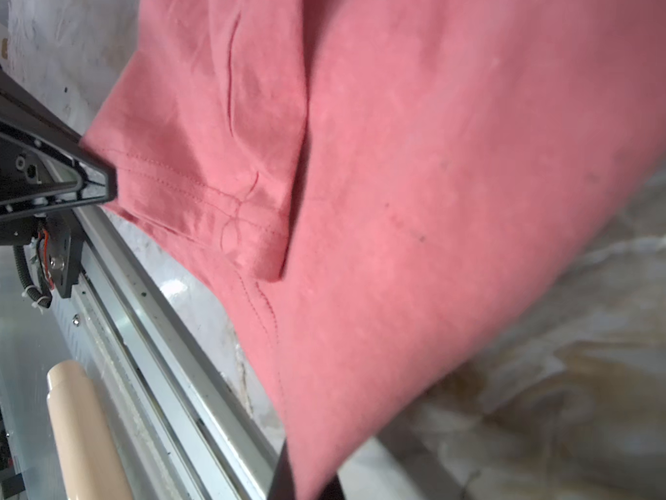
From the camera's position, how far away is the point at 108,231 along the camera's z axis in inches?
9.31

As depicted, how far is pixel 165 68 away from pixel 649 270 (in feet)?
0.574

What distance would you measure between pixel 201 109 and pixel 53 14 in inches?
11.43

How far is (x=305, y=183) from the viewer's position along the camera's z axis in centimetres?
10.6

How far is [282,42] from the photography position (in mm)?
100

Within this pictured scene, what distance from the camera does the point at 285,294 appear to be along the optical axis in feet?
0.373

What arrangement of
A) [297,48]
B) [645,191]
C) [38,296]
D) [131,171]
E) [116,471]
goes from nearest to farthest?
[645,191] → [297,48] → [131,171] → [116,471] → [38,296]

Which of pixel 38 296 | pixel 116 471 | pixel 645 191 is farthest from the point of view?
pixel 38 296

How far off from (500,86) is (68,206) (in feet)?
0.583

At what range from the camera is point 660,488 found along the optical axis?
0.070 meters

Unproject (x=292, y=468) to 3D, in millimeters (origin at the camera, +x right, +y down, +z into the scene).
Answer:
(-10, 49, 76)

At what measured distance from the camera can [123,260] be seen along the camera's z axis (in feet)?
0.726

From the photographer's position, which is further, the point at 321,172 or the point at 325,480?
the point at 321,172

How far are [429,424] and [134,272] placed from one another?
0.204m

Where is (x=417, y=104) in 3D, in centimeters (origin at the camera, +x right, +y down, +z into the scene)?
(1.9, -3.1, 8.0)

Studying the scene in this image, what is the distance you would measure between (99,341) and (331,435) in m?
0.238

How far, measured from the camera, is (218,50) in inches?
4.47

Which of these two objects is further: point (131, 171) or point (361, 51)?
point (131, 171)

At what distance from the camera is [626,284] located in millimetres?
72

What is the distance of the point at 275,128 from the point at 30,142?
0.388 ft

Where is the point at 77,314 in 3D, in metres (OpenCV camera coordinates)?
(-0.217, 0.051, 0.259)

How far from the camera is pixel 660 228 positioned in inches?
2.71
